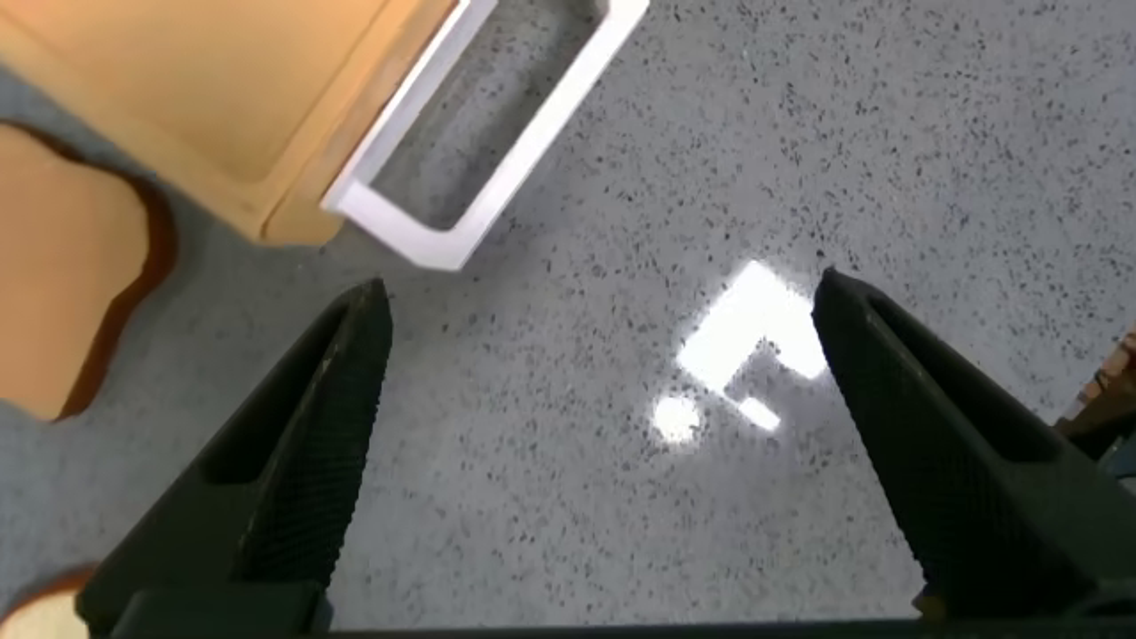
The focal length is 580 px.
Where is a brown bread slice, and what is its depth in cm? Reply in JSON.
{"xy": [64, 267], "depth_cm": 24.5}
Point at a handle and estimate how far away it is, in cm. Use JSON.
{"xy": [547, 130], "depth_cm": 22.9}
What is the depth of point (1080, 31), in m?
0.276
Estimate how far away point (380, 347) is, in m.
0.114
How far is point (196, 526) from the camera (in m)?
0.067
